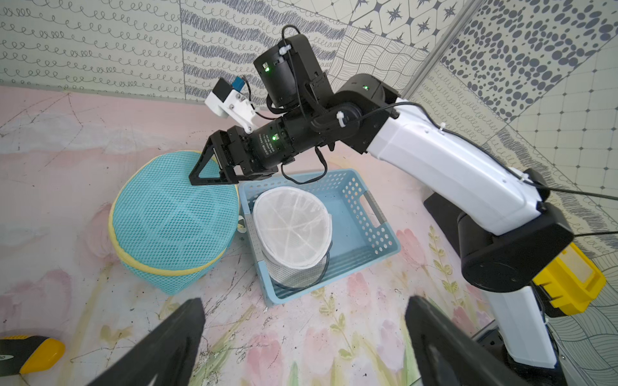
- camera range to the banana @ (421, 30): Banana not visible
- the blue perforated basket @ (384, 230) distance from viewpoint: 48 cm
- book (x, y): Not in this picture
